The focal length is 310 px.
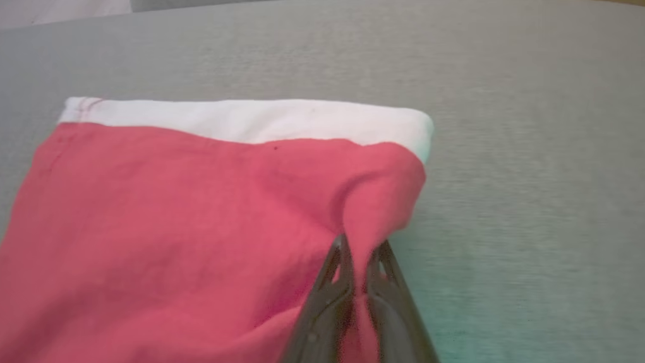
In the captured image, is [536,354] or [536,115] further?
[536,115]

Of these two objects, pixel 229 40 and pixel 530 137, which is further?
pixel 229 40

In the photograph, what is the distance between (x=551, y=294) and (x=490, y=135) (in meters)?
0.094

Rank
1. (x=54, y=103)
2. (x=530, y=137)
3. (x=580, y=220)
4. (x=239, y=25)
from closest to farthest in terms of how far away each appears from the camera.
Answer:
(x=580, y=220), (x=530, y=137), (x=54, y=103), (x=239, y=25)

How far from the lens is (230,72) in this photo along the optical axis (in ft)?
0.758

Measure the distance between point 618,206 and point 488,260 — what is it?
3.20 inches

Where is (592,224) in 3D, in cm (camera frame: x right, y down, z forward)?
(13.7, 2.1, 14.2)

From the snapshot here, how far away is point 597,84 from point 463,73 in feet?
0.301

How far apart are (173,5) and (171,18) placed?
184 millimetres

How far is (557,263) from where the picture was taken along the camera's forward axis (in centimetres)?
13.3

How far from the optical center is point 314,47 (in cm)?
24.0

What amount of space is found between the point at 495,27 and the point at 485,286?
8.26 inches

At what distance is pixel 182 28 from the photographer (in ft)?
0.912

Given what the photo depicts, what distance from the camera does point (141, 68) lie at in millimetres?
246

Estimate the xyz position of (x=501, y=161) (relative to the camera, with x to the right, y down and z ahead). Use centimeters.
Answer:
(10.0, -1.1, 16.6)

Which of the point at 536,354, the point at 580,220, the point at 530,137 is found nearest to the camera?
the point at 536,354

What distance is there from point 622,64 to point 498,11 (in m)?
0.102

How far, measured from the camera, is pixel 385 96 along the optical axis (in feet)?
0.666

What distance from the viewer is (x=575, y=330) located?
0.385 ft

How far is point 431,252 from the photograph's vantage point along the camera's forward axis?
0.142 m

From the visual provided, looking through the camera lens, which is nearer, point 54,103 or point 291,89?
point 291,89

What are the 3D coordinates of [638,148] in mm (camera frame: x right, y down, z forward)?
(187, -21, 164)

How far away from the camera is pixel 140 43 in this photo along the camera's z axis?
0.886ft
